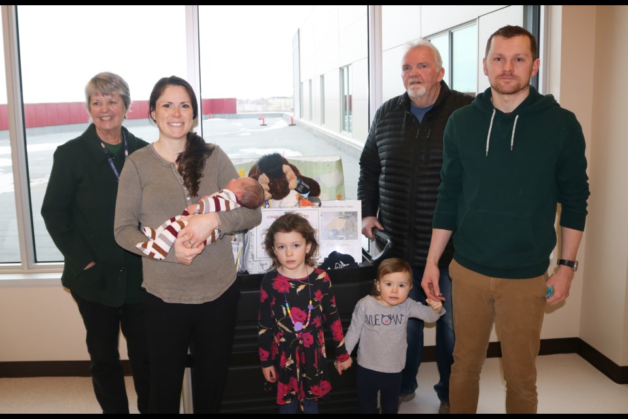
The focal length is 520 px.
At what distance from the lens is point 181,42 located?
3.25 m

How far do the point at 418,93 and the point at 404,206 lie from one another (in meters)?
0.58

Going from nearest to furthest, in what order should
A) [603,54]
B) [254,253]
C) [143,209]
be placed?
[143,209] → [254,253] → [603,54]

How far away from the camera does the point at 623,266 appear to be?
3047 millimetres

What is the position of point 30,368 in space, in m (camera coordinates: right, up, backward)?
(-1.85, -1.04, -3.38)

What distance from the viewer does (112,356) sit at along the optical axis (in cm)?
231

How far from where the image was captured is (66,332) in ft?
11.0

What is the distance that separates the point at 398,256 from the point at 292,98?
139 centimetres

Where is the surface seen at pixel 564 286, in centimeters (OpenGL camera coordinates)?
(98, -30, -203)

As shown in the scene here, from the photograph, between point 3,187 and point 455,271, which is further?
point 3,187

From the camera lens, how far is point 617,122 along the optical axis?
3053mm

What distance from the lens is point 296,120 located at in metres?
3.59

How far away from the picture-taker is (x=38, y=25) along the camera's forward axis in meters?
3.29

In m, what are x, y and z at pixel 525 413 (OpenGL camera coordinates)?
(0.84, -0.81, -2.05)

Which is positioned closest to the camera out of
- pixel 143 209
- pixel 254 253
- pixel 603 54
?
pixel 143 209

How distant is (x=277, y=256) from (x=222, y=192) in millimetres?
449

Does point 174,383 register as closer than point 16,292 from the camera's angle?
Yes

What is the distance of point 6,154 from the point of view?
3365 millimetres

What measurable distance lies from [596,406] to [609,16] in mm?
2279

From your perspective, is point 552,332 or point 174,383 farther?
point 552,332

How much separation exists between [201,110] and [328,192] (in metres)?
0.99

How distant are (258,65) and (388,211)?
1.37 meters

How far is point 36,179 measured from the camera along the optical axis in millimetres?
3455
